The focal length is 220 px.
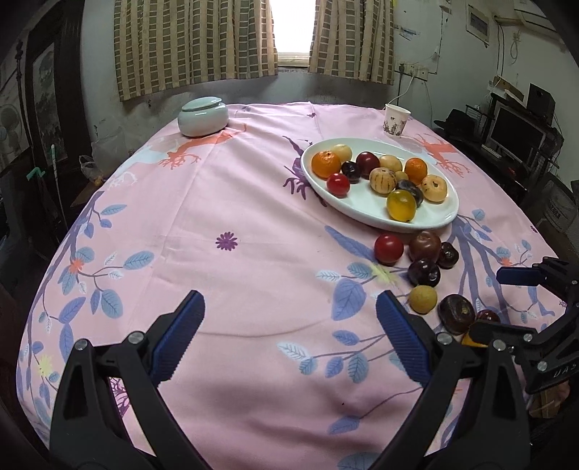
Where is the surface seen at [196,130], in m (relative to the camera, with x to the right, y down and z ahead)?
(-0.230, -0.245, 0.479)

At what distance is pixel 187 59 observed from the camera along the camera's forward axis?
0.809 m

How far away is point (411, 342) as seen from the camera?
0.235ft

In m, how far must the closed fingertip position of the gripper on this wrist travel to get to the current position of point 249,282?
0.085

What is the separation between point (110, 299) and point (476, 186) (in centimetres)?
63.7

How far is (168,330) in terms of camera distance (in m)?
0.073

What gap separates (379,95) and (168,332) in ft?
4.616

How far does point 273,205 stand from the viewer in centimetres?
28.6

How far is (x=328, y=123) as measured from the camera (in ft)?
1.808

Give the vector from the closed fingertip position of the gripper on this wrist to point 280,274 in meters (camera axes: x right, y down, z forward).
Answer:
(-0.008, 0.009, 0.082)

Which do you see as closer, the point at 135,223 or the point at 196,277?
the point at 196,277

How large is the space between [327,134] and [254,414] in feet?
1.768

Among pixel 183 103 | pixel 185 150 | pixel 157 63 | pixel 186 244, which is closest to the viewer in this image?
pixel 186 244

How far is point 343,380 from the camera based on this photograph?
0.137 m

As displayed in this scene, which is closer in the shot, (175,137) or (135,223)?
(135,223)

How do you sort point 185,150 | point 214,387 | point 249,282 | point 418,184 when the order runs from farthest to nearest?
point 185,150 > point 418,184 > point 249,282 > point 214,387

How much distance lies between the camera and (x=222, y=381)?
0.135 meters

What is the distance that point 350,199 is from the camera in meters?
0.294

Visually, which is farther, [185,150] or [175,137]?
[175,137]

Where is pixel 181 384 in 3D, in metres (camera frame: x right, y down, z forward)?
(-0.084, 0.120, 0.126)

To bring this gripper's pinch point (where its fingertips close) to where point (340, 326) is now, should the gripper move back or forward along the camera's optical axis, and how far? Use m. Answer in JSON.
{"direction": "forward", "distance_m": 0.041}

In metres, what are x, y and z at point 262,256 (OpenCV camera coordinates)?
(-0.028, 0.028, 0.229)

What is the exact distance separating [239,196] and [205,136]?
308 mm

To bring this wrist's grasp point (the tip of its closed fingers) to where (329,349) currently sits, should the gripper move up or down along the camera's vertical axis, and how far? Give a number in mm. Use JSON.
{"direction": "down", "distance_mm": 61}

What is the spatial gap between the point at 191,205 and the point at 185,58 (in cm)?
108.9

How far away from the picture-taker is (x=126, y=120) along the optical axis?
38.63 inches

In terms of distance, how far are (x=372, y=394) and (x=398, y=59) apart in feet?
4.816
